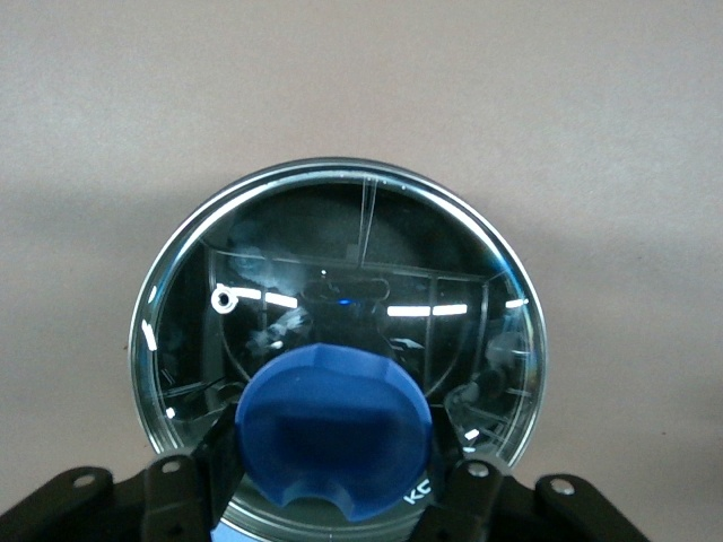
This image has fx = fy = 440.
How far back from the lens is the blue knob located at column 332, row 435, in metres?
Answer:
0.137
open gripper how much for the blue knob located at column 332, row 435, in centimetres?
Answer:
6.0
